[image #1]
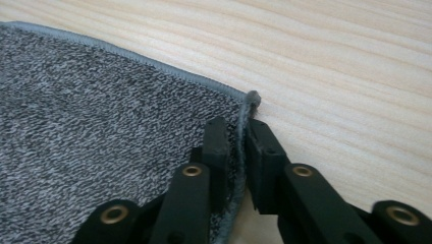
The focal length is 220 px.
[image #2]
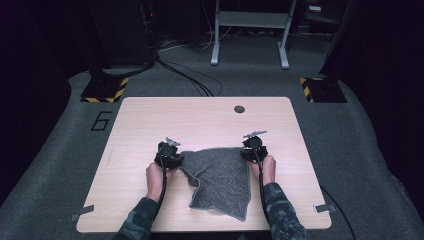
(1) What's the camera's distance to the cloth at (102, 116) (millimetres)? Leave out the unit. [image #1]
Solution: 102
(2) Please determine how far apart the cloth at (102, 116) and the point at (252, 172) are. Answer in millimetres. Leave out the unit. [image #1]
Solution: 72
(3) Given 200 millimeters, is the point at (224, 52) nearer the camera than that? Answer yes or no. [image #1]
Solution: yes
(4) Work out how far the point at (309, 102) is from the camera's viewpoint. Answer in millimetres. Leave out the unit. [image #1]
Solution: 122
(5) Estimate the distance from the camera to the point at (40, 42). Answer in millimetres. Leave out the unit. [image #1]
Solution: 132
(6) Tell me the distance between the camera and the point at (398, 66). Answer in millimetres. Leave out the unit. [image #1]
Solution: 126
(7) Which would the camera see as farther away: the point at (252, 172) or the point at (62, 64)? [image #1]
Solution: point at (62, 64)
